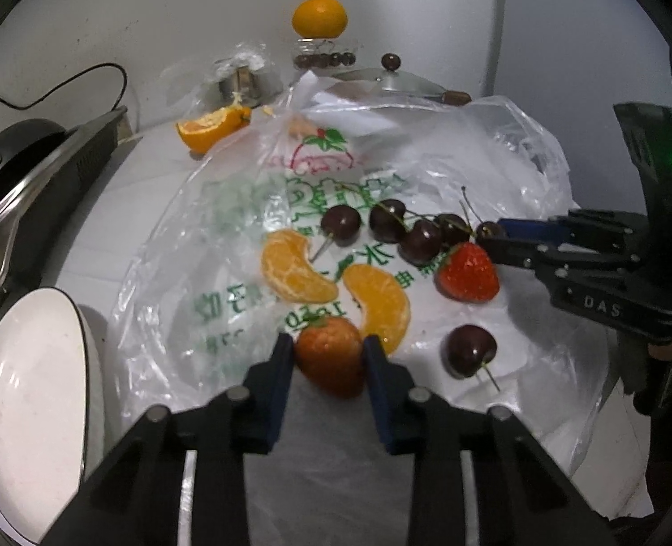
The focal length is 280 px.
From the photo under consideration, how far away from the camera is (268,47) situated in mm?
412

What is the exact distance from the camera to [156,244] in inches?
5.59

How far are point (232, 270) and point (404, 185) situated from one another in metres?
0.157

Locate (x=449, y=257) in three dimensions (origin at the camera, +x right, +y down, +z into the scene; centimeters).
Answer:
(6.6, -0.9, 15.1)

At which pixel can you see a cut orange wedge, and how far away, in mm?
(214, 127), 245 mm

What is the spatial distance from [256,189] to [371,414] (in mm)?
158

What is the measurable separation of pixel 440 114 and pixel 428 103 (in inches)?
0.48

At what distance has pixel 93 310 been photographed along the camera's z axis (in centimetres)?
14.4

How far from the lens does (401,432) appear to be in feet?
0.215

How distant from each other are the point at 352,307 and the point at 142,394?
0.421 feet

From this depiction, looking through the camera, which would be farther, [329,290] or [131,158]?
[131,158]

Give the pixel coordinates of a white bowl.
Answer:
(37, 410)

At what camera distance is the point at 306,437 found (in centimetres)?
10.7

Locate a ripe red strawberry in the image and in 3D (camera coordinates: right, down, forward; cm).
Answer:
(466, 273), at (7.4, 0.0, 14.4)

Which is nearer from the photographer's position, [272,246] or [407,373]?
[407,373]

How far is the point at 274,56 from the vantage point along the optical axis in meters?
0.433

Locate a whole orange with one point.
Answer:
(320, 17)

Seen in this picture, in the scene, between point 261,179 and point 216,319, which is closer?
point 216,319

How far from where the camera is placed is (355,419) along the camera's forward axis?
11.4 cm

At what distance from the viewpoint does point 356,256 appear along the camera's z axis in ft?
0.597

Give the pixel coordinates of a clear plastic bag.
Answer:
(248, 218)

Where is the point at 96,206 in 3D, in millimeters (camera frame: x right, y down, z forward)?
(-291, -82, 234)
